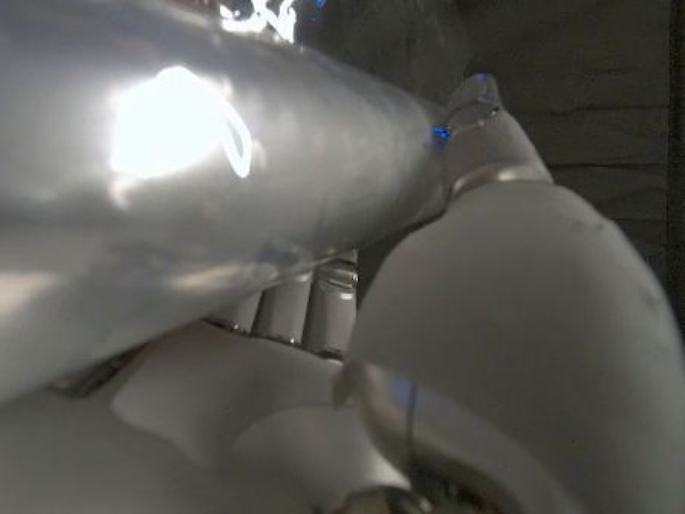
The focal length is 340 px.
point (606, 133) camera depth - 0.693m
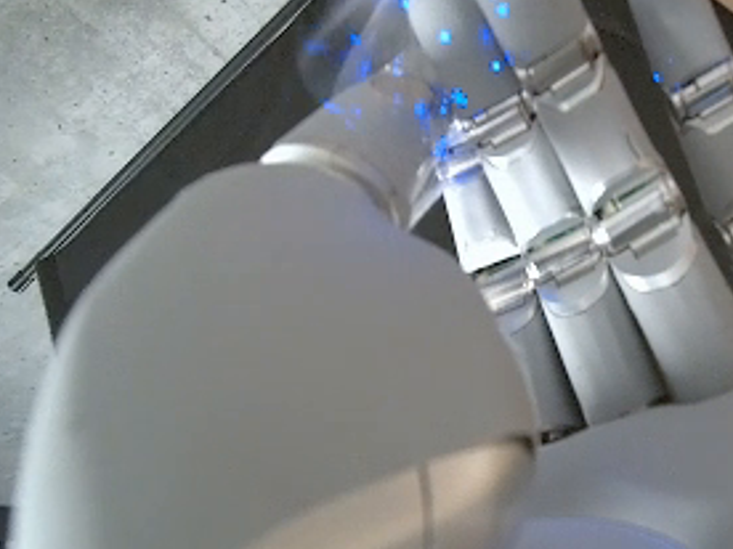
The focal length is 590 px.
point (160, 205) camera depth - 0.959m
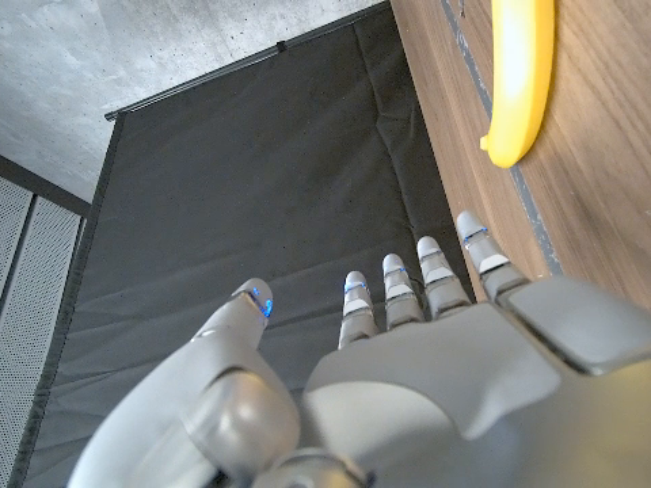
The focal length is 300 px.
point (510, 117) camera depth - 0.215m
